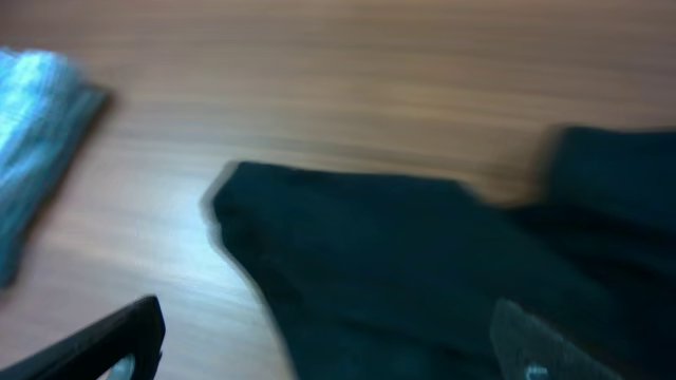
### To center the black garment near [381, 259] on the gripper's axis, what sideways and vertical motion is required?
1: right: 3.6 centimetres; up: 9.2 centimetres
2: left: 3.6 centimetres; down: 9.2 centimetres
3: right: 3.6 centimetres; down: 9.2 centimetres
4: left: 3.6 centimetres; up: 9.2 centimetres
3

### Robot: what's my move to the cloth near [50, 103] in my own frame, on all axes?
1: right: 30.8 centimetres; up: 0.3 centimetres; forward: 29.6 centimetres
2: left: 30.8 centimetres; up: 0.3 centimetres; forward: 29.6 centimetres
2

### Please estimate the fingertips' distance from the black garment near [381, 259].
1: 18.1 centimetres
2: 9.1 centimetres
1

